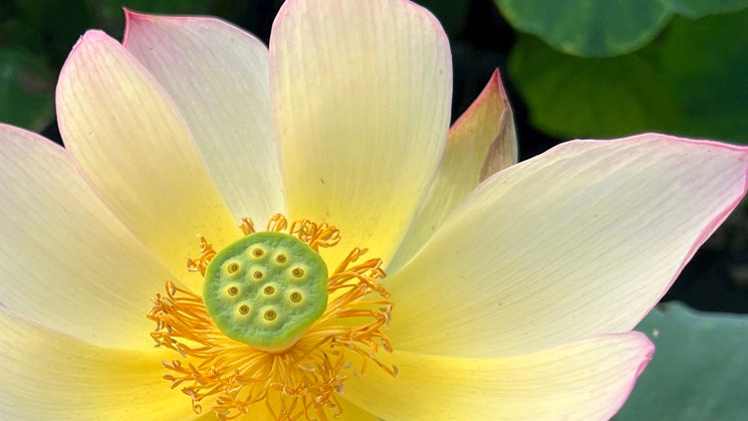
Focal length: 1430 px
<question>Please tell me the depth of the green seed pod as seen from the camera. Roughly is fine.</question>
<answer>It's roughly 12 in from the lens.</answer>
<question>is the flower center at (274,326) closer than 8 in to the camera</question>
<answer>Nope.</answer>
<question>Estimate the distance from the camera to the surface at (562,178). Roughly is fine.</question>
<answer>Somewhere near 12 in.</answer>
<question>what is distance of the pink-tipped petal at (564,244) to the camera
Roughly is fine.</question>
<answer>It's 12 in away.</answer>
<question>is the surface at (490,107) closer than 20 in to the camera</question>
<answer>Yep.</answer>
